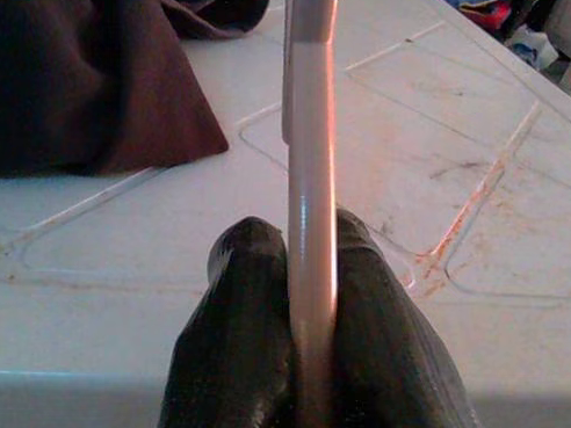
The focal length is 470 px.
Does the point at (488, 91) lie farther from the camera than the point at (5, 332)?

yes

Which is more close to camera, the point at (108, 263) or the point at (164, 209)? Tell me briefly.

The point at (108, 263) is in front.

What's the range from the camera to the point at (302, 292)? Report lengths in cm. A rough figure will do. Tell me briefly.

It's 7 centimetres away.

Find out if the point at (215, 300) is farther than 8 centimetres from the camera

no

